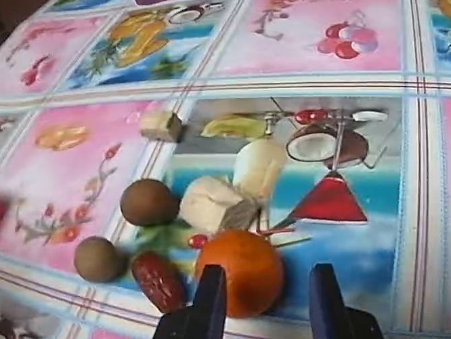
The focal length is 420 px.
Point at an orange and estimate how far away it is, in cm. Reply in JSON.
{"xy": [252, 267], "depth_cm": 14.6}
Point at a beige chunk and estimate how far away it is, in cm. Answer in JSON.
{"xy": [210, 206], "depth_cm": 17.1}
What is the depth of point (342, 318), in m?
0.088
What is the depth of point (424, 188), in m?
0.179
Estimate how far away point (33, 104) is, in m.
0.316
